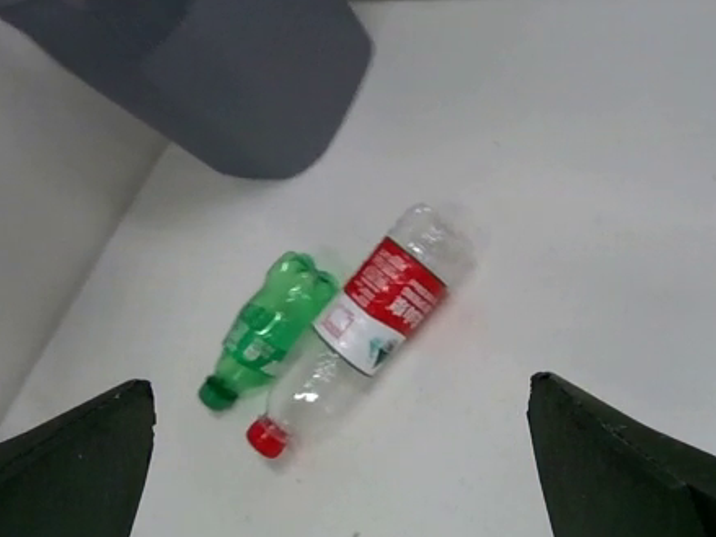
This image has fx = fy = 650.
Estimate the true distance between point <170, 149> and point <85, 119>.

10.5 centimeters.

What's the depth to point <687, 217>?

42.3 centimeters.

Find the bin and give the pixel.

<214, 41>

